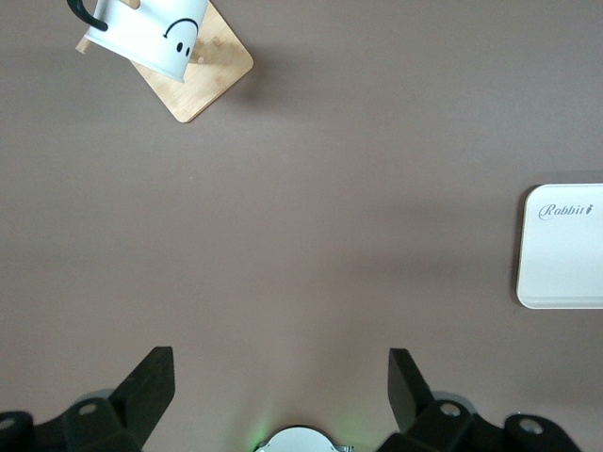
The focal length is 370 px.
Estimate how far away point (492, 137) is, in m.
0.601
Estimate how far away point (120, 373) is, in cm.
71.7
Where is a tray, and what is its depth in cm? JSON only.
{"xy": [565, 274], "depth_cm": 63.6}
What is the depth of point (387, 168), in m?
0.619
